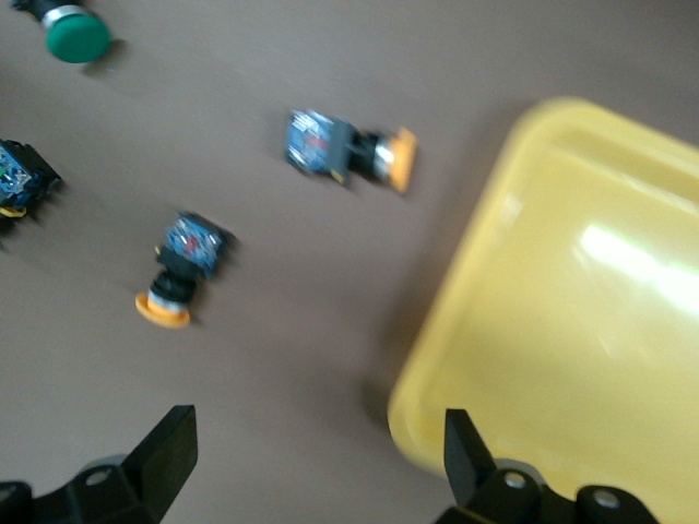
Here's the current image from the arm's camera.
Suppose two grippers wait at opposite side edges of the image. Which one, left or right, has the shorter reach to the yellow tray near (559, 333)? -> Right.
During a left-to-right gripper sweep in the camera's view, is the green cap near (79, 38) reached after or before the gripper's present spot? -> Before.
